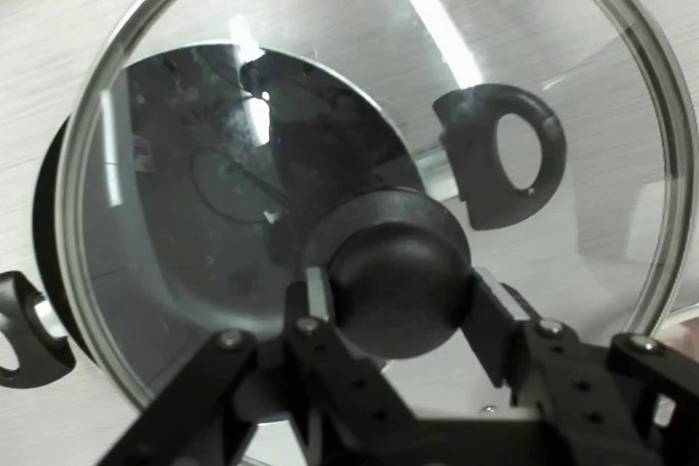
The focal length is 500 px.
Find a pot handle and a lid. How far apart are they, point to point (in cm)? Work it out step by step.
Pot handle: at (1, 301), depth ~ 31.1 cm
Lid: at (265, 109), depth ~ 18.9 cm
Offset across the image ~ 19.5 cm
Depth offset = 31.1 - 18.9 = 12.2 cm
Straight-line distance = sqrt(offset across the image**2 + depth offset**2) = sqrt(19.5**2 + 12.2**2) = 23.0 cm
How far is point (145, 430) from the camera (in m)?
0.090
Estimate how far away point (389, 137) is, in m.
0.194
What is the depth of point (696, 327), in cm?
36.8
